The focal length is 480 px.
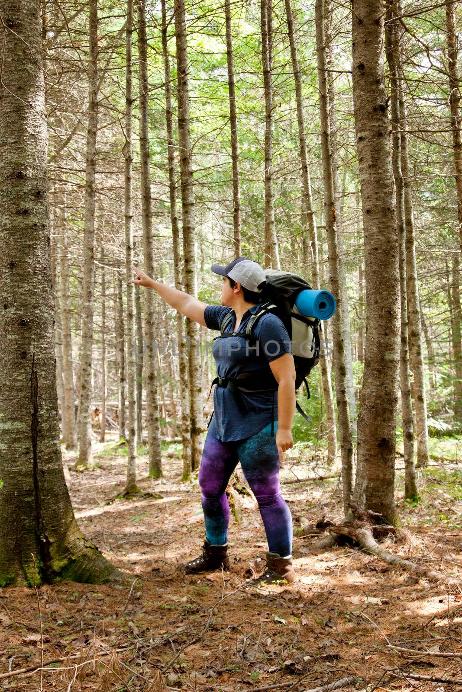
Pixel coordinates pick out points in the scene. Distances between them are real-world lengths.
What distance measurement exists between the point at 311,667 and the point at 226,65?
11.9 m

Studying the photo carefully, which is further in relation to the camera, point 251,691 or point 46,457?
point 46,457

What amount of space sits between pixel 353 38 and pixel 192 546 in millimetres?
5490

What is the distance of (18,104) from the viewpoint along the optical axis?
11.6 ft

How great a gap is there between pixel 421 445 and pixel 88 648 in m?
7.50

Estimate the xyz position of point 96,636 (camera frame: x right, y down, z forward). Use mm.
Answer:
(-758, 1636, 2684)

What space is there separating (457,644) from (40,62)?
4791mm

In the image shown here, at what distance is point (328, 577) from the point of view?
3768 millimetres

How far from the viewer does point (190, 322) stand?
8.43 metres

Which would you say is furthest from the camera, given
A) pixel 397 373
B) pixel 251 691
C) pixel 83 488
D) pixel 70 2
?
pixel 83 488

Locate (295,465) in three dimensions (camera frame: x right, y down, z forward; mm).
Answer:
(1359, 2522, 10047)

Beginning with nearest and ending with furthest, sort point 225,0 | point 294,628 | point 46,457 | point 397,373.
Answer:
point 294,628, point 46,457, point 397,373, point 225,0

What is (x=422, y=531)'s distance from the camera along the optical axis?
4.91 meters

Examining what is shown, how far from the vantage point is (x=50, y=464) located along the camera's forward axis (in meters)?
3.52

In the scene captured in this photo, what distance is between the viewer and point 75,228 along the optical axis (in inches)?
563

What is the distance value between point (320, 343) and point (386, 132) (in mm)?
2212

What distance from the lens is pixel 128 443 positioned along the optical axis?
29.3 ft

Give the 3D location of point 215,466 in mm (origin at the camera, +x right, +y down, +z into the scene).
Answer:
(-124, 980, 3889)

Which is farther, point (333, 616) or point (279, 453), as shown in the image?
point (279, 453)

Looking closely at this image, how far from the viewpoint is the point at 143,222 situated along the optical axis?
30.1 ft

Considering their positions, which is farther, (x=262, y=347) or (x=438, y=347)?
(x=438, y=347)

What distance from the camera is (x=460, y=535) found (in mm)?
4785

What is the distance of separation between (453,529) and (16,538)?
13.9ft
